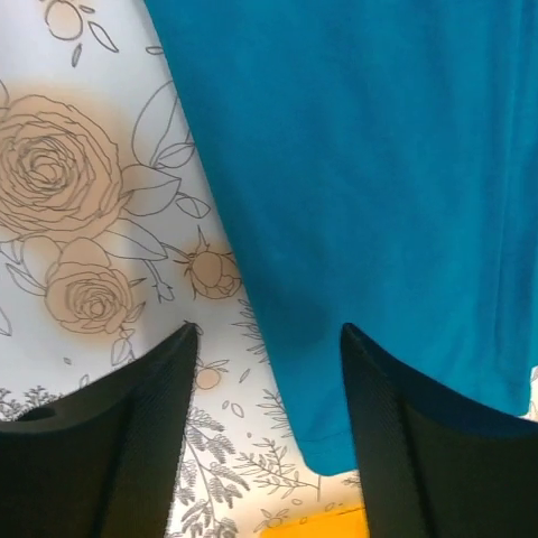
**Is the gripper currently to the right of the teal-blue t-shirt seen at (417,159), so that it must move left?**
No.

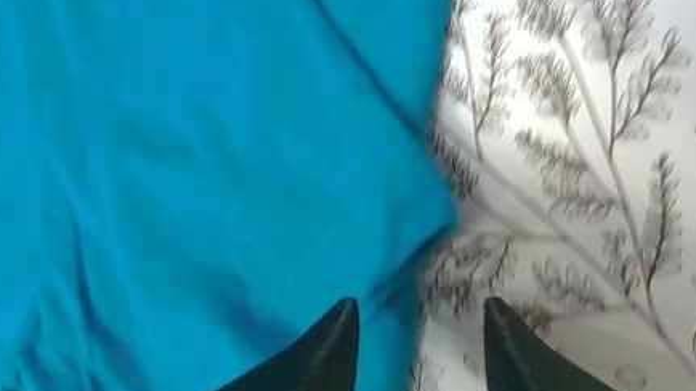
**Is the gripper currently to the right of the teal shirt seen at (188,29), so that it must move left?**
Yes.

